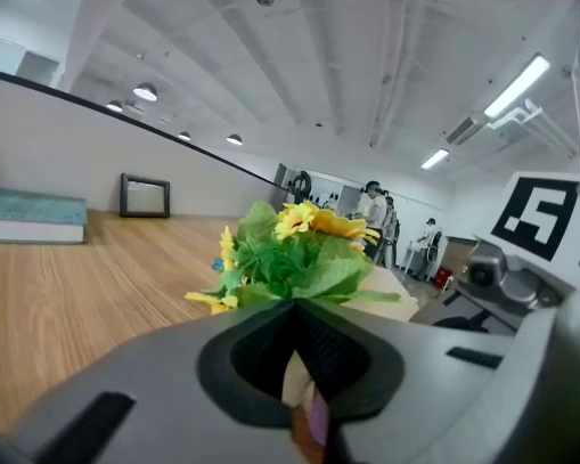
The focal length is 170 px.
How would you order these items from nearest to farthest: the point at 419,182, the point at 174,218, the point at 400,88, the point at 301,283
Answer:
the point at 301,283
the point at 174,218
the point at 400,88
the point at 419,182

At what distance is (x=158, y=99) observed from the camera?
3810 millimetres

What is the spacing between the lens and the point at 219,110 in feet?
15.651

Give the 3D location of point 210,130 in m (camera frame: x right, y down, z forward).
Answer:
(-3.006, -3.732, 5.412)

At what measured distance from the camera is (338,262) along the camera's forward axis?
5.10 inches

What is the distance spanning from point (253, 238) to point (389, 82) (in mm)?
3524

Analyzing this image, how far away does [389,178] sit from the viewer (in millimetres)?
4845

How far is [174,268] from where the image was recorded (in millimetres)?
254

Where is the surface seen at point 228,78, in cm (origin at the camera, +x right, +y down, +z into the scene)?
(-156.8, -380.2, 317.4)

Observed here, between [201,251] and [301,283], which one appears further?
[201,251]

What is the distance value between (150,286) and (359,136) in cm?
594.8

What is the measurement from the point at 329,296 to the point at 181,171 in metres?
0.598

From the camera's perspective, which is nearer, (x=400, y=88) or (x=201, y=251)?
(x=201, y=251)

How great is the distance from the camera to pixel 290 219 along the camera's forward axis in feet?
0.433

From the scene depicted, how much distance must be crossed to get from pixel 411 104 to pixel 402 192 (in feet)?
9.525

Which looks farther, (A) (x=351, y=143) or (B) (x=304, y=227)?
(A) (x=351, y=143)

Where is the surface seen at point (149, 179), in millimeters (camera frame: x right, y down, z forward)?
(-409, -144, 404)

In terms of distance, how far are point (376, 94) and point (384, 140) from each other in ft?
6.287

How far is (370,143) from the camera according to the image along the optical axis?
178.26 inches

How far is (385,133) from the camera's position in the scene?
3.718 m

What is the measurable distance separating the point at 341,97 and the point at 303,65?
1.173 m

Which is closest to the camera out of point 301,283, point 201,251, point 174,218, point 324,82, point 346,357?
point 346,357

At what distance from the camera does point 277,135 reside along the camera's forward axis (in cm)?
546.1
